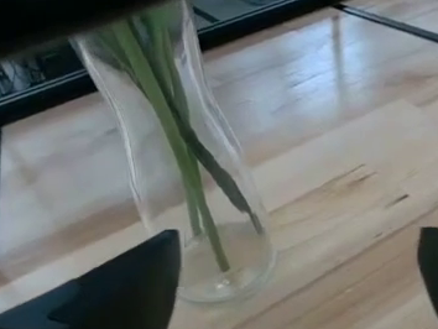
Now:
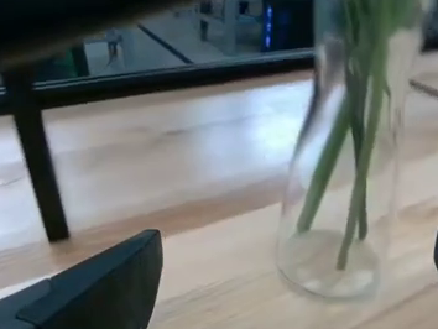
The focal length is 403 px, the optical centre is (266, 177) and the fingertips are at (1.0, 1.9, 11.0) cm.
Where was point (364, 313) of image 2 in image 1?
[243, 313]
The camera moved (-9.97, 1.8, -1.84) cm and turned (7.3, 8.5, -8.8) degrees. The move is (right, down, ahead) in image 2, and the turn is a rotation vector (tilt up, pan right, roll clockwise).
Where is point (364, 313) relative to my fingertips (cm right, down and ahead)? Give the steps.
Same point in image 1: (243, 313)
Lens distortion: small
Corrected for the turn = (243, 313) rotated by (-7.3, -8.5, 8.8) degrees = (153, 367)
Shift in x = 153 − 364 = -211 px
Pixels from centre = 153 − 266 = -113 px
Depth = (focal length × move right − pixels from centre × move ahead) ÷ shift = (403 × (-9.97) − (-113) × (-1.84)) ÷ (-211) = (-4017.91 − 207.92) ÷ (-211) = -4225.83 ÷ (-211) = 20.0 cm
Right of the camera = (x − centre x) × depth ÷ focal length = (364 − 266) × 20.0 ÷ 403 = 4.9 cm
Down from the camera = (y − centre y) × depth ÷ focal length = (313 − 177) × 20.0 ÷ 403 = 6.7 cm
From the fingertips = (right, down, depth) − fingertips = (4.9, 6.7, 20.0) − (1.0, 1.9, 11.0) = (3.9, 4.8, 9.0) cm
Between the fingers? no
